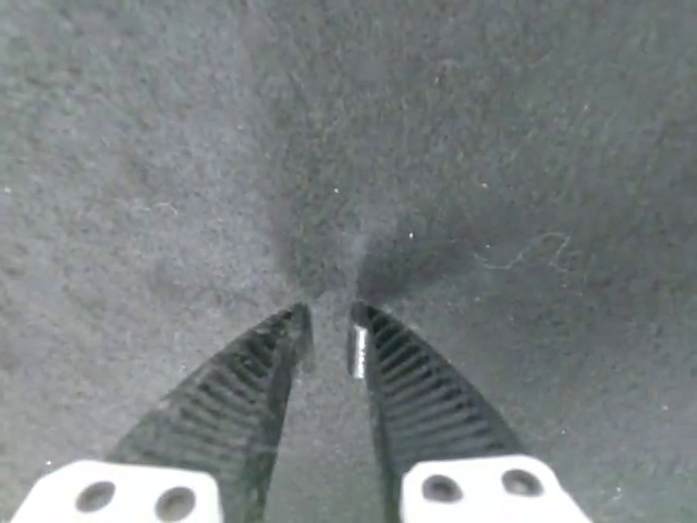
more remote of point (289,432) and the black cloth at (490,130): Point (289,432).
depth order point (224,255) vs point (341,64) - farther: Point (224,255).
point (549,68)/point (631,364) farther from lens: Point (631,364).
